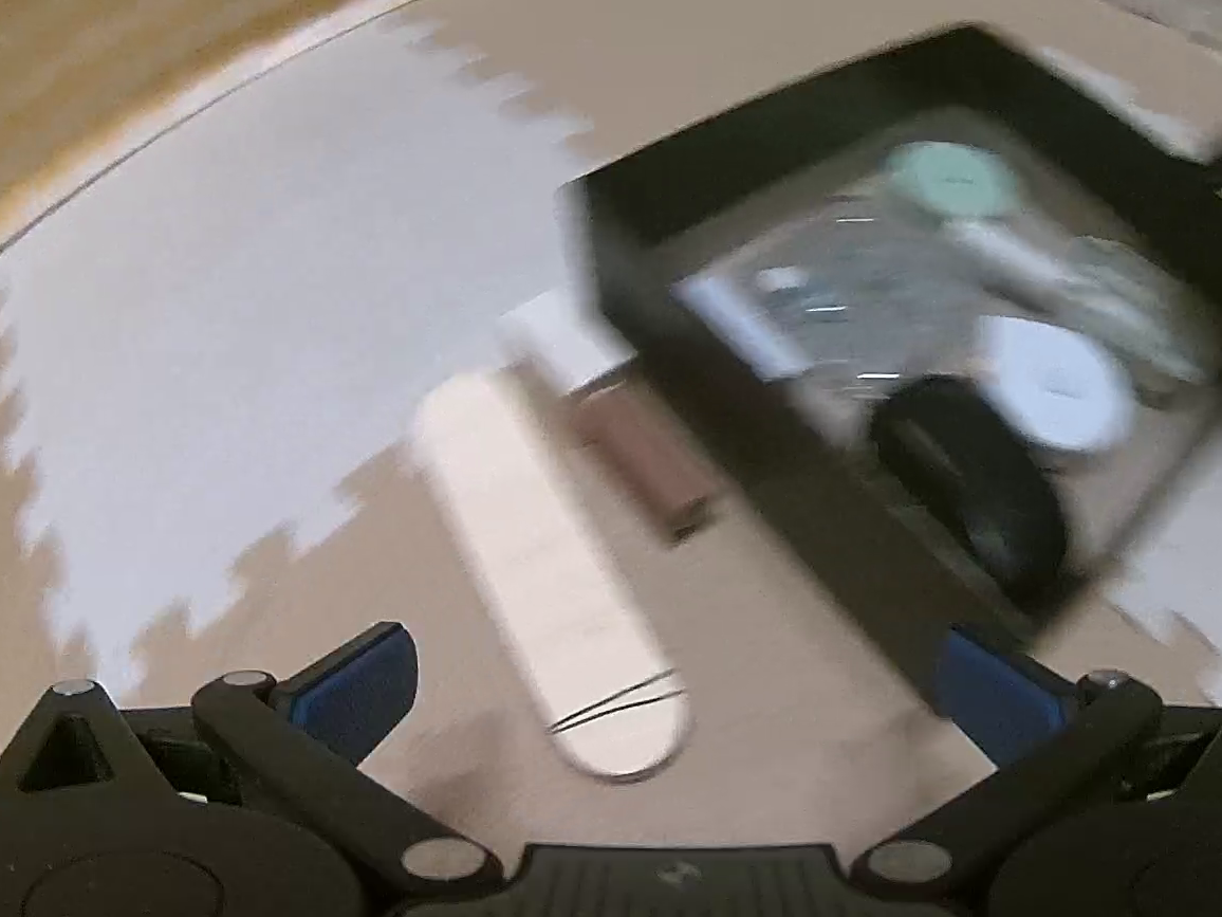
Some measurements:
### To set a cup down right next to the black box at [904, 588], which side of the image should it go on, right or left?
right

### If the black box at [904, 588] gets towed away from the middle of the image, which side goes last, right or left?
left

